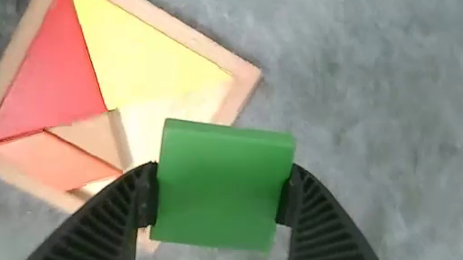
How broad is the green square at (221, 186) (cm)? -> 3.9 cm
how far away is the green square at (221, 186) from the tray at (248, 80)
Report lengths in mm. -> 110 mm
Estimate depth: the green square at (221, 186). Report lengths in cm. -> 12.9 cm
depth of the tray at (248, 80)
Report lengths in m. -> 0.229 m
